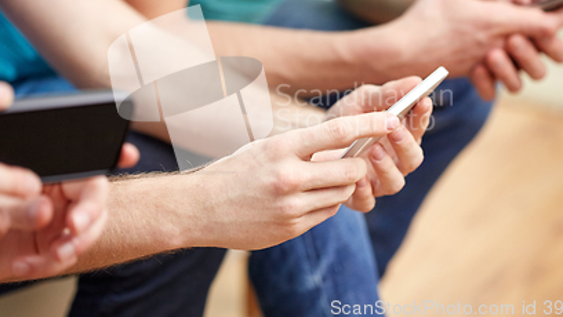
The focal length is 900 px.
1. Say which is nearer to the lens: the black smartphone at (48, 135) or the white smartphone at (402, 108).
black smartphone
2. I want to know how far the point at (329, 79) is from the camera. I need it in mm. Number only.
925
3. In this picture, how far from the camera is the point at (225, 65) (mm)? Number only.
757
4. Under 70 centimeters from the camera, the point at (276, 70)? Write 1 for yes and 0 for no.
0
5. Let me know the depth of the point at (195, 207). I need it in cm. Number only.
70.6
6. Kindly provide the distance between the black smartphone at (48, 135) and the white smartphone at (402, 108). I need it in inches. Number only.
10.2
